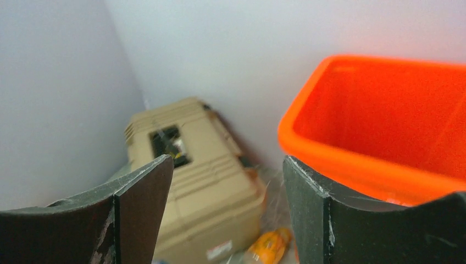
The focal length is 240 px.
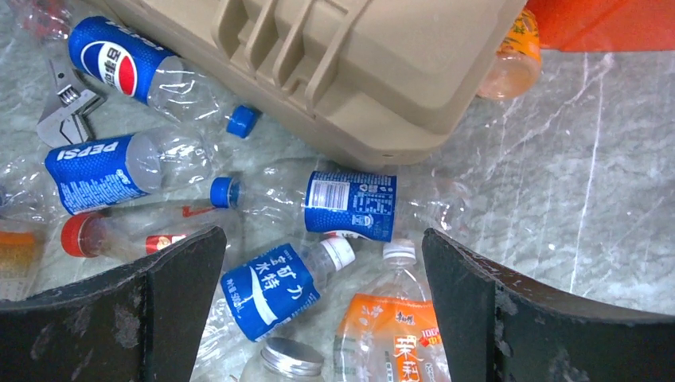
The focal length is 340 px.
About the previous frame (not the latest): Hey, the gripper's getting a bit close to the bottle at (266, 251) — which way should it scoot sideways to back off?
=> left
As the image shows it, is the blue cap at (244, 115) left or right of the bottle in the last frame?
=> right
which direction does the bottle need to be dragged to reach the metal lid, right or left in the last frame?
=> right
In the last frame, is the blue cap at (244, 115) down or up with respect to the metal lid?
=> up
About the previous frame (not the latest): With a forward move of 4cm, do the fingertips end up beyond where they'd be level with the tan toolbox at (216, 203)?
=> nope
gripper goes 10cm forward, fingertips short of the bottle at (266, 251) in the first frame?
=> nope
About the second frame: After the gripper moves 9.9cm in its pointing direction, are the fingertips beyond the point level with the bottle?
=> nope
